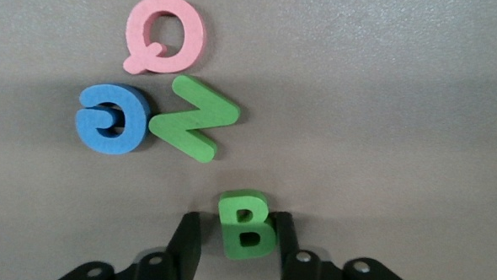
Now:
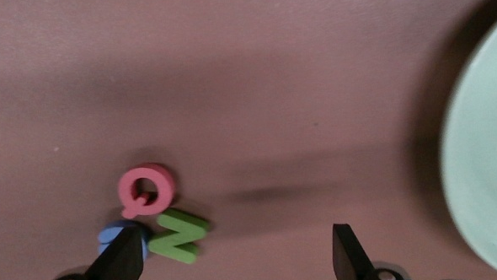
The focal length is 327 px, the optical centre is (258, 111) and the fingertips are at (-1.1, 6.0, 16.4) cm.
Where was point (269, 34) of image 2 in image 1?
out of view
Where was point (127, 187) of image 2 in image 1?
[141, 23]
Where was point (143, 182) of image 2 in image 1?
[164, 25]
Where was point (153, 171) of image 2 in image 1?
[184, 4]
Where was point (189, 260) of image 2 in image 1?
[205, 157]
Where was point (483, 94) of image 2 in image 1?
out of view
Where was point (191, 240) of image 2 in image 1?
[215, 125]
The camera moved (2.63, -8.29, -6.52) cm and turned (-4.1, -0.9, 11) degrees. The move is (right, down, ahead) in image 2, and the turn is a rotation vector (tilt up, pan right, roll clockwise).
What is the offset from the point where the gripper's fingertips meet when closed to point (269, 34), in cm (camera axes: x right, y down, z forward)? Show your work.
Same point in image 1: out of view, so can't triangulate
Depth by eye ≈ 18.4 cm
Right of the camera = (x - centre x) * depth / focal length = (269 - 258) * 18.4 / 327 = 0.6 cm
Down from the camera = (y - centre y) * depth / focal length = (34 - 111) * 18.4 / 327 = -4.3 cm
From the fingertips = (right, down, depth) - fingertips = (0.6, -4.3, 18.4) - (-1.1, 6.0, 16.4) = (1.7, -10.3, 2.0) cm
Is that point where the fingertips would close? no
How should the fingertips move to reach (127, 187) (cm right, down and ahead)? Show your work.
Same point in image 1: (141, 23)
Lens distortion: small
With the camera's turn undone = (141, 23) rotated by (4.1, 0.9, -11) degrees = (127, 22)
Shift in y = 22 - 187 = -165 px
Pixels from centre = 22 - 111 = -89 px
Depth = (focal length * move down - pixels from centre * move ahead) / shift = (327 * (-8.29) - (-89) * (-6.52)) / (-165) = (-2710.83 - 580.28) / (-165) = -3291.11 / (-165) = 19.9 cm
Right of the camera = (x - centre x) * depth / focal length = (127 - 258) * 19.9 / 327 = -8.0 cm
Down from the camera = (y - centre y) * depth / focal length = (187 - 111) * 19.9 / 327 = 4.6 cm
From the fingertips = (right, down, depth) - fingertips = (-8.0, 4.6, 19.9) - (-1.1, 6.0, 16.4) = (-6.9, -1.4, 3.5) cm
Is that point where the fingertips would close? no
